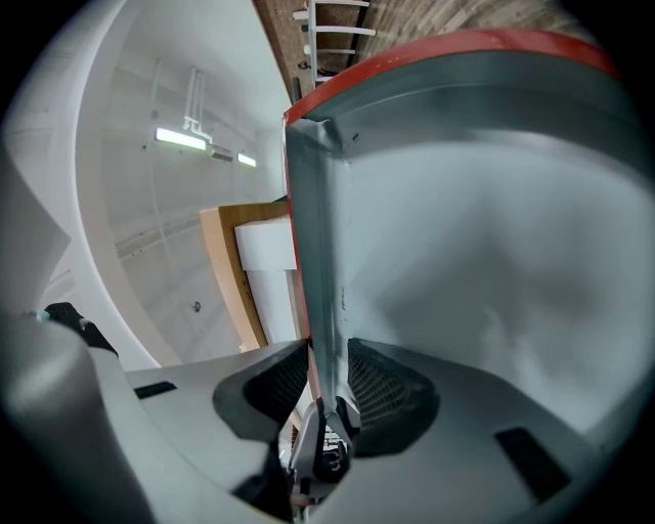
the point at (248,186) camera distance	5.1 meters.
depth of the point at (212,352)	3.1 meters.
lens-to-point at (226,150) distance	2.7 meters.
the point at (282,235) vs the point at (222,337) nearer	The point at (282,235).
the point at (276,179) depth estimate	5.3 meters.
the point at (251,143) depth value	4.1 meters.
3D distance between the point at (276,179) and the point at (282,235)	6.4 meters.
